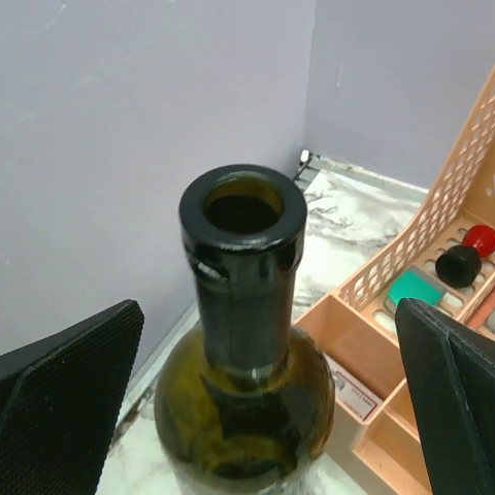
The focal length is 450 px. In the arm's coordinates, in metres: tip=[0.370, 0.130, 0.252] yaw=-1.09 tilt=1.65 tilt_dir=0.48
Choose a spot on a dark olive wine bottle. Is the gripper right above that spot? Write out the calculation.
Dark olive wine bottle: pixel (244, 389)
Going straight down, the gripper lands at: (268, 309)
Offset right in the image: about -0.007 m
Offset up in the image: about -0.021 m
Image right, in the arm's axes = (cos(yaw), sin(yaw)) = (cos(-1.09), sin(-1.09)) = (0.462, -0.887)
Image up, in the arm's axes = (-sin(yaw), cos(yaw)) = (0.887, 0.462)
Move = offset right * image right + offset up * image up = -0.007 * (0.462, -0.887) + (-0.021) * (0.887, 0.462) = (-0.022, -0.003) m
Target = tip + move = (0.370, 0.130) + (-0.022, -0.003) = (0.348, 0.127) m
Distance to move = sqrt((-0.022)^2 + (-0.003)^2) = 0.022 m
Lined up (within 0.02 m)? 0.022 >= 0.02, so no
